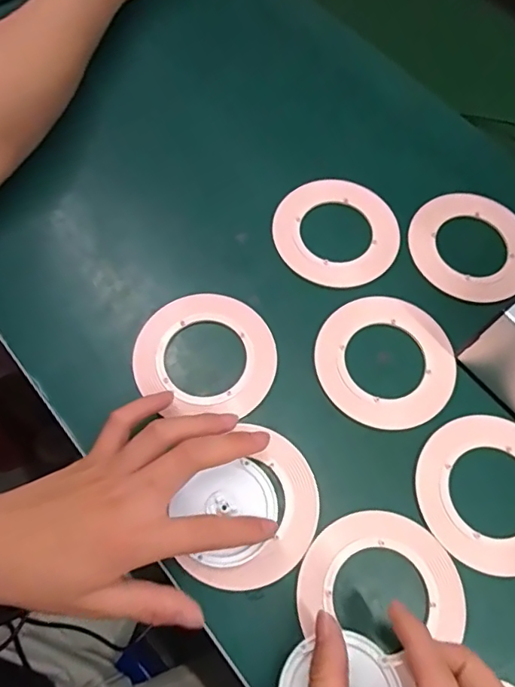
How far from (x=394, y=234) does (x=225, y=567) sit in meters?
0.285

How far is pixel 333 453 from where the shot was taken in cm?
36.0

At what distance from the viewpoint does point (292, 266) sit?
1.365ft

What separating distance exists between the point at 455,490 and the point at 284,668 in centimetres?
15.5

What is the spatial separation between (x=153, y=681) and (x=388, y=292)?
1.423 feet

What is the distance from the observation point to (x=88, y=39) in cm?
47.0

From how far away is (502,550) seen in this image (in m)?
0.335

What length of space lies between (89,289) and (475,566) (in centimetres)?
33.3

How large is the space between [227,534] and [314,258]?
0.737 ft

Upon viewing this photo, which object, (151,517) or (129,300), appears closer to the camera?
(151,517)

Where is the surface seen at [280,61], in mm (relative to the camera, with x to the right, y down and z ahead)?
(23, -284, 526)

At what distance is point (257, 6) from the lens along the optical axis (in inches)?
20.23

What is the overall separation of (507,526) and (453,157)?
343 millimetres

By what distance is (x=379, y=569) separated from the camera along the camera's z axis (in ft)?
1.086

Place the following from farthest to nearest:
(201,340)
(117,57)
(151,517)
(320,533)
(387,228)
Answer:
(117,57)
(387,228)
(201,340)
(320,533)
(151,517)

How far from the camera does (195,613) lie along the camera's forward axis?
29.8 centimetres

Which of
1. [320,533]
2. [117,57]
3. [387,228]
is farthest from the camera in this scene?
[117,57]

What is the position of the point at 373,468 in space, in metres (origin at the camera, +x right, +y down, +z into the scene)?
(0.079, 0.085, 0.355)

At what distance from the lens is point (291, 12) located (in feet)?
1.701

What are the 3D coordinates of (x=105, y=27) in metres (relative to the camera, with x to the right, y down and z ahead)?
(-0.140, -0.291, 0.481)

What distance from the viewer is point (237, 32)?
517 mm

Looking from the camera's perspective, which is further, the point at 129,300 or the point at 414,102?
the point at 414,102

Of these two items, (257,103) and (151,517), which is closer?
(151,517)
